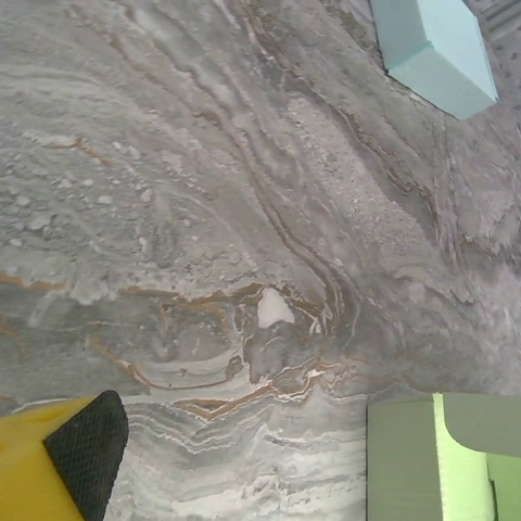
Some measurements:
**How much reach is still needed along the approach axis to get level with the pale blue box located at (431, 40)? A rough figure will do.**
about 30 cm

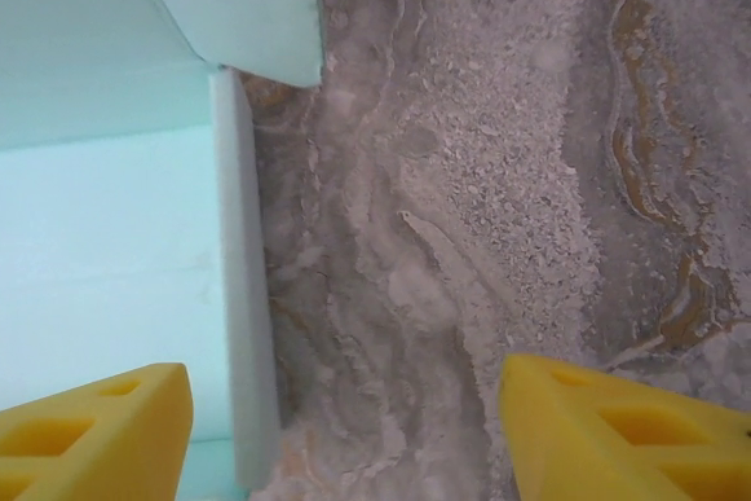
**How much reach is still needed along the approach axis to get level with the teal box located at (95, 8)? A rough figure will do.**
about 3 cm

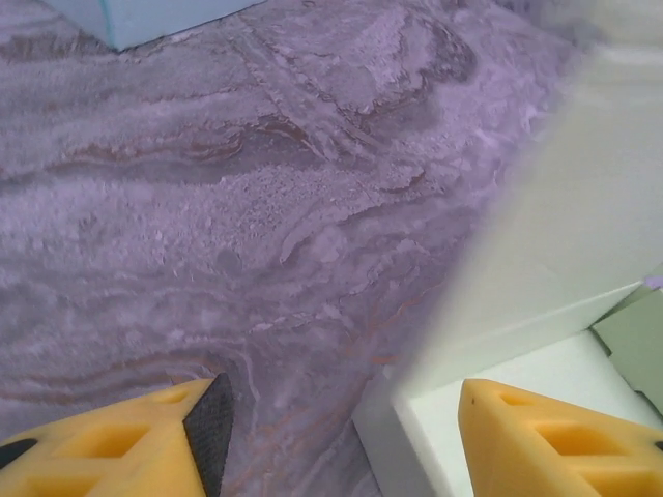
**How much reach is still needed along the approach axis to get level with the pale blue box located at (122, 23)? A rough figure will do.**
about 20 cm

